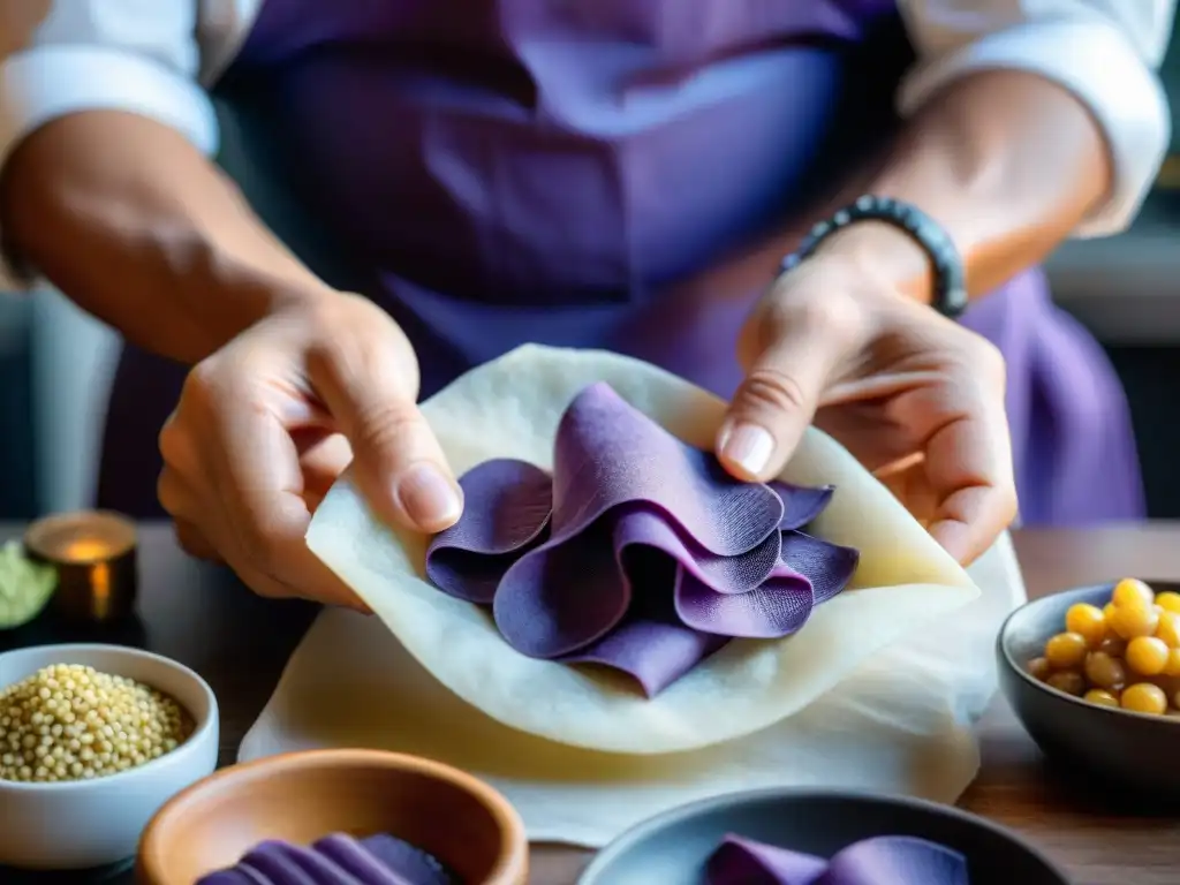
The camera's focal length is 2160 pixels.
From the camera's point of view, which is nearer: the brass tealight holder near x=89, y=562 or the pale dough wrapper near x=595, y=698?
pale dough wrapper
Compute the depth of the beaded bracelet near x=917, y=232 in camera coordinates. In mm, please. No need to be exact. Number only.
977
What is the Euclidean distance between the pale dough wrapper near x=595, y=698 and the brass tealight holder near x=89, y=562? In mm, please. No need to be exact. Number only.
237
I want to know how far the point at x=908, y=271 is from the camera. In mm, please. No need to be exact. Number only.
968
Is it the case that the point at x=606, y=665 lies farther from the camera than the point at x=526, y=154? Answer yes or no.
No.
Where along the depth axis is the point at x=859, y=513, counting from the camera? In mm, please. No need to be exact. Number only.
824
